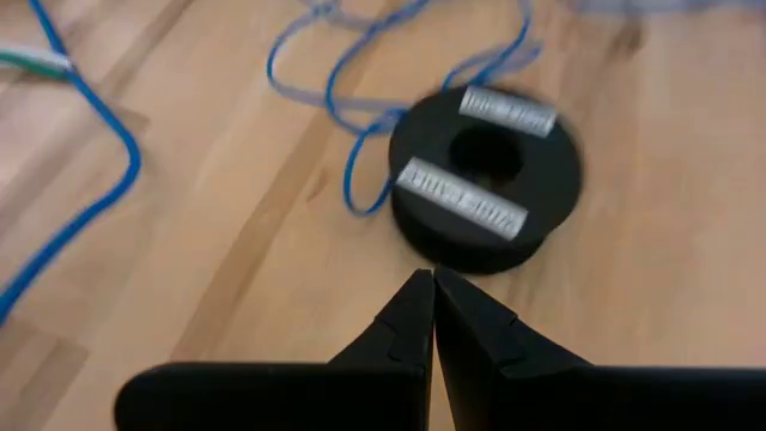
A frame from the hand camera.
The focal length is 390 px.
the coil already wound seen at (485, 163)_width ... 6.5 cm
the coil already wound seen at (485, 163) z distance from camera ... 15.2 cm
